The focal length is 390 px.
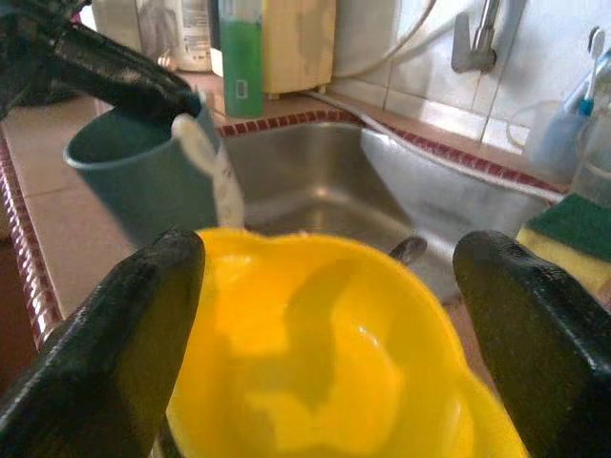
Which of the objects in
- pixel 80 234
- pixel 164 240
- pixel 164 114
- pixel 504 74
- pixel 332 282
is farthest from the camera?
pixel 504 74

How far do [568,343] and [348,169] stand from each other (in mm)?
621

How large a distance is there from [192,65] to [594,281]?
85.3 centimetres

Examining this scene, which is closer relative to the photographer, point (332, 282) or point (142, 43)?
point (332, 282)

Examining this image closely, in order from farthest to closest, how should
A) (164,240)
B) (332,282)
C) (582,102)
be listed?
(582,102) → (332,282) → (164,240)

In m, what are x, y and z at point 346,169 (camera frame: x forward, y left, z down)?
(0.671, -0.071, -0.095)

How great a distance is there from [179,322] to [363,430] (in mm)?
112

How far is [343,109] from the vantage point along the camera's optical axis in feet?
2.189

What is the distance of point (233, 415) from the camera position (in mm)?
155

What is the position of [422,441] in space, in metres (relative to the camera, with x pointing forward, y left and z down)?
(0.144, -0.044, 0.082)

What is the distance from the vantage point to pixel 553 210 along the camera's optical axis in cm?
34.1

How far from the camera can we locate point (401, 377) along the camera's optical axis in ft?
0.544

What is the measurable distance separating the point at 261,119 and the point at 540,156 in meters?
0.390

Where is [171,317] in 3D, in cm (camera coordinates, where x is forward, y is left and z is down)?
(7.7, 2.7, 1.9)

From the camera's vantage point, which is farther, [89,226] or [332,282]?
[89,226]

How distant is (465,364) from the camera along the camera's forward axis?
0.143 m

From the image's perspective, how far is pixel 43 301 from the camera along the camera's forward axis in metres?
0.249

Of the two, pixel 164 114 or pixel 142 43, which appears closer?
pixel 164 114

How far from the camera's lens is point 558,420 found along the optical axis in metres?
0.064

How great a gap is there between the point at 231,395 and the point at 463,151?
0.479m

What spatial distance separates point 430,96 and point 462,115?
0.216ft

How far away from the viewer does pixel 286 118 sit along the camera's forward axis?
628mm

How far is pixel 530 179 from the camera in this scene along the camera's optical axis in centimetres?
46.1
